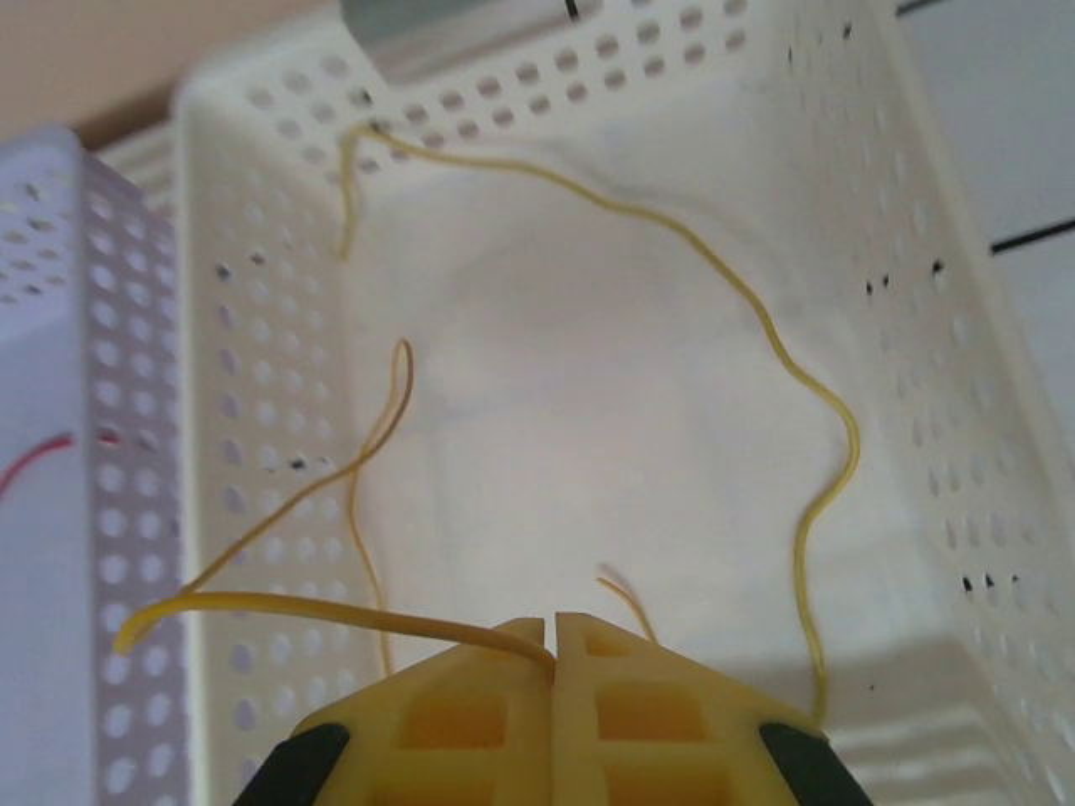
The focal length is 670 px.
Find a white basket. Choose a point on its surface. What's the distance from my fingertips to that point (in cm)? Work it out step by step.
Where the fingertips would meet: pixel (551, 654), depth ~ 9.3 cm
White basket: pixel (607, 415), depth ~ 23.9 cm
Forward = object depth - fingertip depth = 23.9 - 9.3 = 14.6 cm
Right of the fingertips ~ 2.3 cm
Down from the fingertips ~ -3.2 cm
Total distance = sqrt(forward**2 + right**2 + down**2) = sqrt(14.6**2 + 2.3**2 + (-3.2)**2) = 15.1 cm
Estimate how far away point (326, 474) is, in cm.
24.2
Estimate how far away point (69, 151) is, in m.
0.233
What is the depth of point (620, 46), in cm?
22.8
